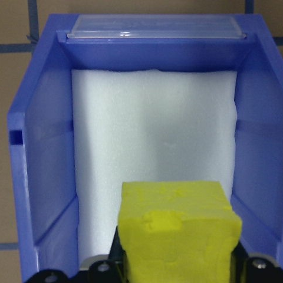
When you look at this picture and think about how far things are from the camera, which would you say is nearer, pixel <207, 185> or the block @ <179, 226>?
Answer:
The block @ <179, 226>
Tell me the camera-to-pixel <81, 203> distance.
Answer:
Approx. 0.317 metres
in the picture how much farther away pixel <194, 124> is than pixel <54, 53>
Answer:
Approx. 0.047 metres
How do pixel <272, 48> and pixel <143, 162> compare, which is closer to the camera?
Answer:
Pixel <272, 48>
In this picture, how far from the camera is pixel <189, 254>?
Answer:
Approx. 0.129 metres
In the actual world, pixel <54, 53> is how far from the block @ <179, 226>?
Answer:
Approx. 0.199 metres
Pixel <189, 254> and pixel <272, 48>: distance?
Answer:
Approx. 0.195 metres
